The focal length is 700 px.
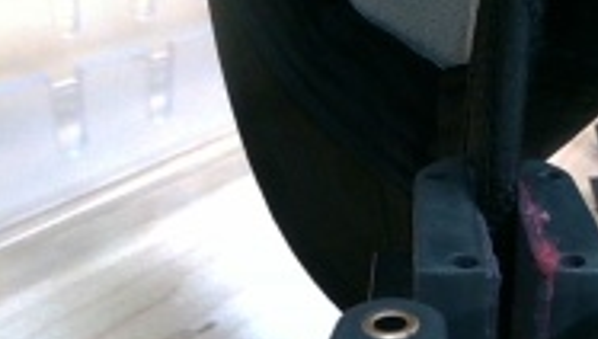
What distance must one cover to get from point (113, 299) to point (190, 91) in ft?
0.301

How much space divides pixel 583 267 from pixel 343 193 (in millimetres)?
96

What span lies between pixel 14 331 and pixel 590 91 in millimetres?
214

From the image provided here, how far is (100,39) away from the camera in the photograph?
34.1 centimetres

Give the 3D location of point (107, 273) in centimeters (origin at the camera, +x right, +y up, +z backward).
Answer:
(-7.0, -3.9, -27.7)

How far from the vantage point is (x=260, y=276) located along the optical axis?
290mm

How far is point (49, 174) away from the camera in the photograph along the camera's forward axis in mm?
281

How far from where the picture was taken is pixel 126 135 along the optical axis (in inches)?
11.73

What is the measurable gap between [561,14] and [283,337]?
7.95 inches

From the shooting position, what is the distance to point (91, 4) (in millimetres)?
327

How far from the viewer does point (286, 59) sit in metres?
0.149

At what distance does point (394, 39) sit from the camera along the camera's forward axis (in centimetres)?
13.6

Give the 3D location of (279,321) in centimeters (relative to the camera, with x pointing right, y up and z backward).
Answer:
(-0.6, -5.9, -27.6)

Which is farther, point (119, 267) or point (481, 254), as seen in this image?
point (119, 267)

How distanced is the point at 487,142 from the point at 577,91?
0.083 feet

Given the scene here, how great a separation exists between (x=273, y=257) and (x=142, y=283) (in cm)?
5.3

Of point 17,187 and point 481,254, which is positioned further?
point 17,187

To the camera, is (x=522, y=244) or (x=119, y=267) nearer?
(x=522, y=244)

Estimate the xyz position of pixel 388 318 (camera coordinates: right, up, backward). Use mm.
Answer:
(10, -16, -73)

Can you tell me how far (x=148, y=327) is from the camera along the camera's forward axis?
0.864ft

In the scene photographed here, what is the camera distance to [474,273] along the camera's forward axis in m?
0.077
